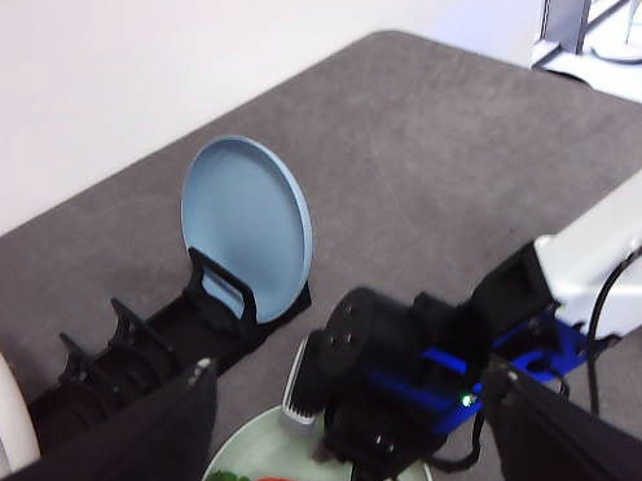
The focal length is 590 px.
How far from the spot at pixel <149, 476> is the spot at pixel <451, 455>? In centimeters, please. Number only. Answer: 47.7
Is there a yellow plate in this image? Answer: No.
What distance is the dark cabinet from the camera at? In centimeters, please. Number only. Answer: No dark cabinet in this image.
